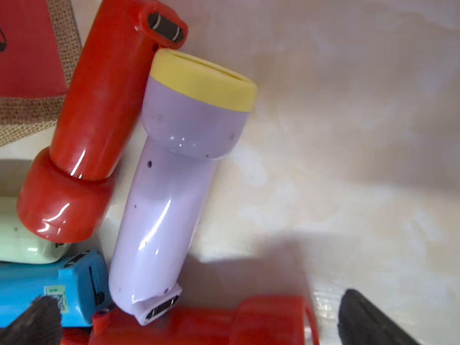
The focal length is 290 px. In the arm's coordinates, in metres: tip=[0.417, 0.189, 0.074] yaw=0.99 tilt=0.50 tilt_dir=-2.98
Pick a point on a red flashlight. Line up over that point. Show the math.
Red flashlight: at (71, 177)
Where the gripper would land: (242, 236)
Offset right in the image ≈ -0.079 m
Offset up in the image ≈ 0.031 m
Image right, in the arm's axes = (cos(yaw), sin(yaw)) = (cos(0.99), sin(0.99)) = (0.549, 0.836)
Image up, in the arm's axes = (-sin(yaw), cos(yaw)) = (-0.836, 0.549)
Move = offset right × image right + offset up × image up = -0.079 × (0.549, 0.836) + 0.031 × (-0.836, 0.549) = (-0.069, -0.049) m
Target = tip + move = (0.417, 0.189) + (-0.069, -0.049) = (0.348, 0.140) m
Distance to move = √((-0.069)² + (-0.049)²) = 0.085 m
Lined up before the move (within 0.02 m)? 0.085 ≥ 0.02, so no
